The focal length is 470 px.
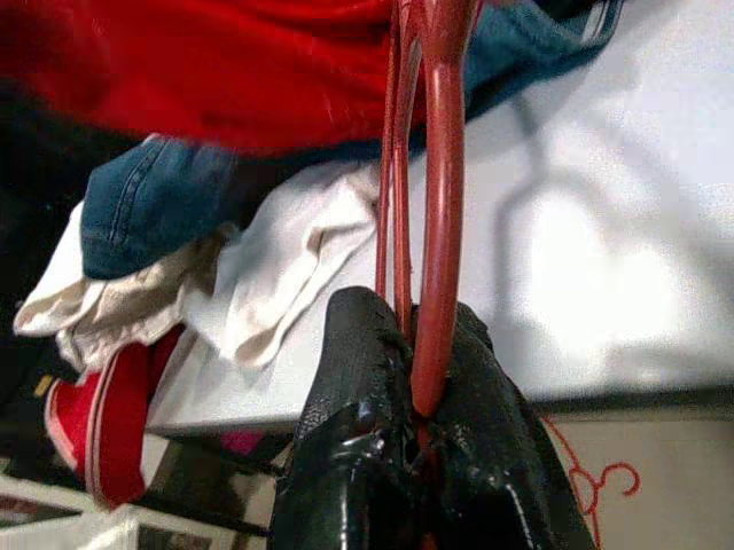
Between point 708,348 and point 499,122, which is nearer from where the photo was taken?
point 708,348

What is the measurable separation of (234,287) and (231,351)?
0.165 ft

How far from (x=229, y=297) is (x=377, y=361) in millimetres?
251

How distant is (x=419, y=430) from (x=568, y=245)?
0.101 meters

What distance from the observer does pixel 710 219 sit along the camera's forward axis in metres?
0.113

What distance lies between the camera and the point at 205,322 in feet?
0.990

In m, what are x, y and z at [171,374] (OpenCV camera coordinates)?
(-0.162, 0.090, 0.388)

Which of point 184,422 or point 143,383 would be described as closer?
point 184,422

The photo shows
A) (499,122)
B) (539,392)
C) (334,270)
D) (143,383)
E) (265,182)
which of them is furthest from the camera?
(143,383)

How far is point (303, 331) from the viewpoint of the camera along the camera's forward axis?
239mm

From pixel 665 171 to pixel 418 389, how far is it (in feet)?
0.363

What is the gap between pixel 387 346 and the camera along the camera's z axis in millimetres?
69

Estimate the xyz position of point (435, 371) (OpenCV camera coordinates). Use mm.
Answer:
(9, 14, 61)

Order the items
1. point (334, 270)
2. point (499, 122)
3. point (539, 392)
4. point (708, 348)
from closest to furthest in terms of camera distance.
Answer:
point (708, 348) → point (539, 392) → point (499, 122) → point (334, 270)

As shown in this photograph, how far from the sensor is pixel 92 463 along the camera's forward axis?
1.250ft

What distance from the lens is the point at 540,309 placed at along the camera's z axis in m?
0.137

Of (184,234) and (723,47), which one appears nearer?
(723,47)

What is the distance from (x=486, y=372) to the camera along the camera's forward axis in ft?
0.215

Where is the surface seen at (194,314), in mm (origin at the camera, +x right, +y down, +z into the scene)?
(-118, 33, 320)

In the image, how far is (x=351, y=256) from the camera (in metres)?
0.244

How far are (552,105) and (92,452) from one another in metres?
0.423

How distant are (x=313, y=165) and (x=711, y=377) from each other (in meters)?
0.242

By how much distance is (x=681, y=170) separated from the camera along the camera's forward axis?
125 millimetres
